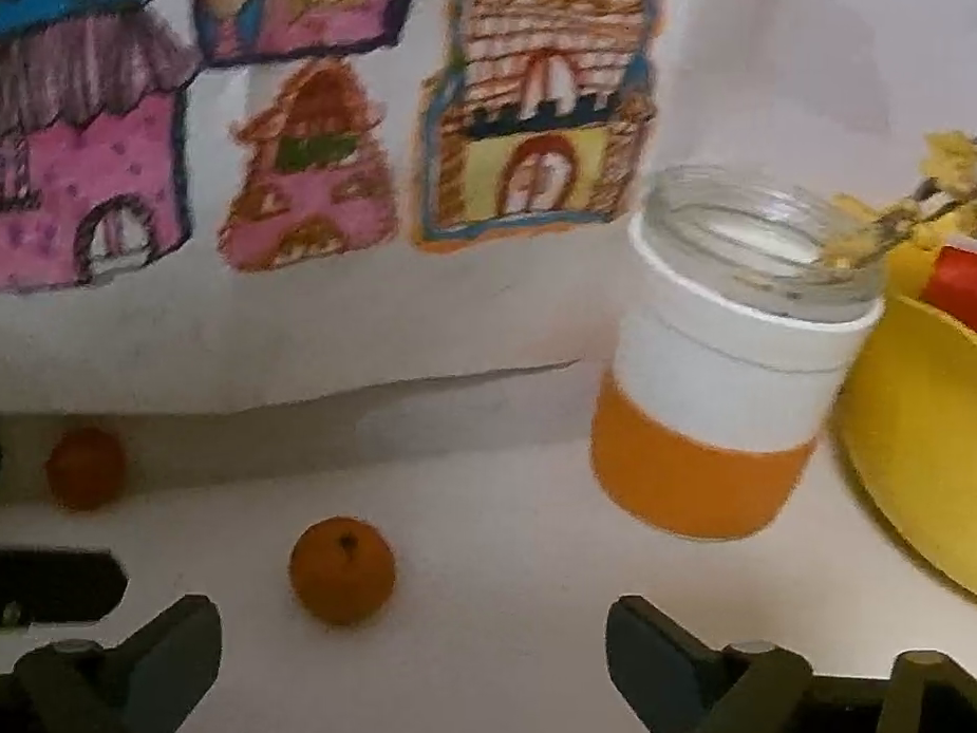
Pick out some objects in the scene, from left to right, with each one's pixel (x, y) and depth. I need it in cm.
1. small orange fruit: [86, 470]; 22.6 cm
2. small orange fruit: [342, 570]; 20.6 cm
3. white and orange jar: [735, 351]; 20.8 cm

